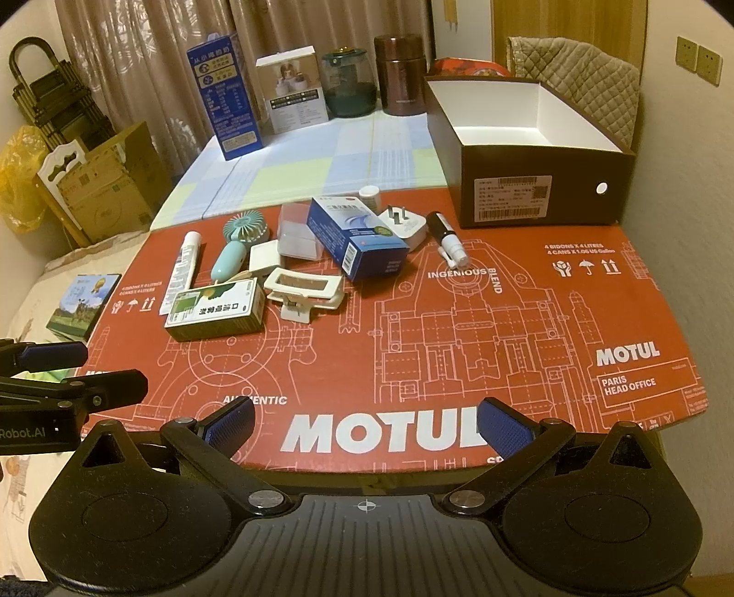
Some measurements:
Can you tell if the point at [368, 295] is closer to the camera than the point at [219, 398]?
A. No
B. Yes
A.

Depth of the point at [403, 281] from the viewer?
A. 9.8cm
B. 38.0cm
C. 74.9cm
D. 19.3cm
B.

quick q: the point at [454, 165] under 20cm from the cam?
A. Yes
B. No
B.

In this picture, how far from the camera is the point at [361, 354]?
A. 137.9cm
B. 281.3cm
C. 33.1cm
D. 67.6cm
C.

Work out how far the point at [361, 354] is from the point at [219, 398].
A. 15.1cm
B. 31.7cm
A.

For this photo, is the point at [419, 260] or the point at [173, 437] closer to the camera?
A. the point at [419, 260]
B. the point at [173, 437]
B.

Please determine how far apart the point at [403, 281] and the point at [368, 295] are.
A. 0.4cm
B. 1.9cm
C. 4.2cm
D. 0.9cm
C.

